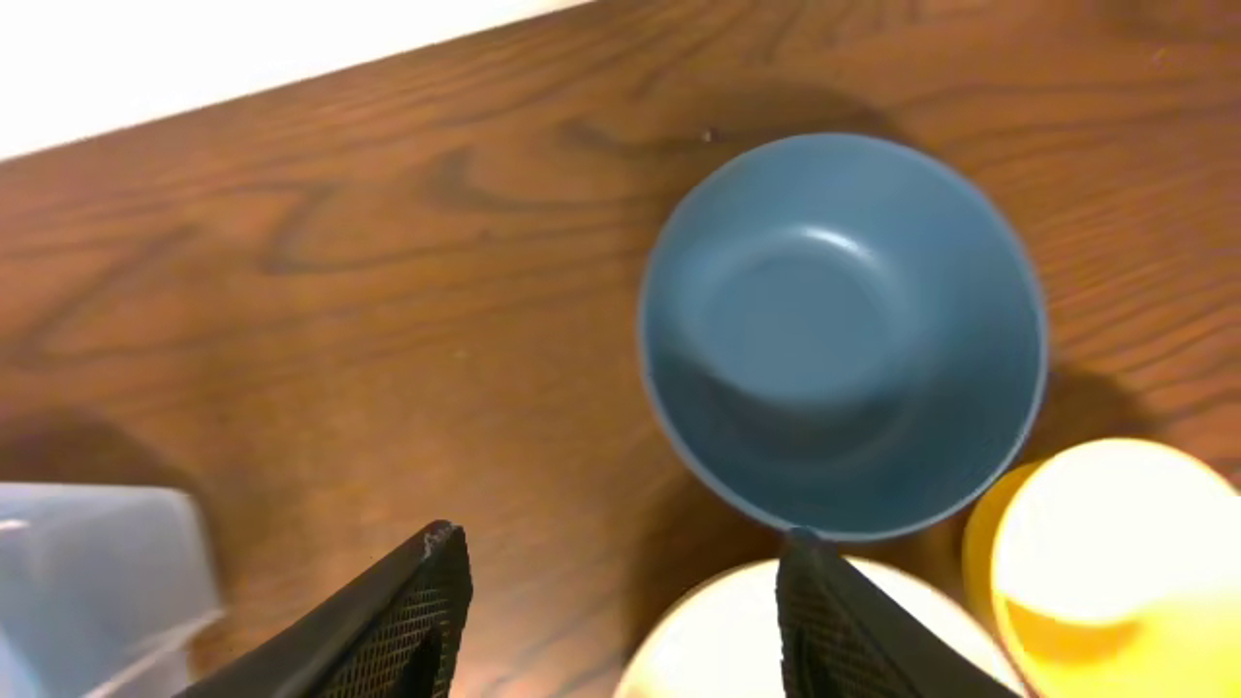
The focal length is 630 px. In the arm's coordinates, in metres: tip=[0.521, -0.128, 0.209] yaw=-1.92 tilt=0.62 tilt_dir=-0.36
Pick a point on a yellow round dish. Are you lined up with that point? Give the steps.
Yellow round dish: at (1125, 563)
Going straight down, the gripper lands at: (611, 501)
Offset right in the image: about 0.253 m
Offset up in the image: about -0.028 m
Image right, in the arm's axes = (cos(yaw), sin(yaw)) = (cos(-1.92), sin(-1.92)) = (-0.342, -0.940)
Image up, in the arm's axes = (-sin(yaw), cos(yaw)) = (0.940, -0.342)
Move = offset right * image right + offset up * image up = 0.253 * (-0.342, -0.940) + (-0.028) * (0.940, -0.342) = (-0.113, -0.228) m
Target = tip + move = (0.521, -0.128) + (-0.113, -0.228) = (0.408, -0.356) m
Length of the move = sqrt((-0.113)^2 + (-0.228)^2) = 0.254 m
Lined up (within 0.02 m)? 0.254 >= 0.02, so no
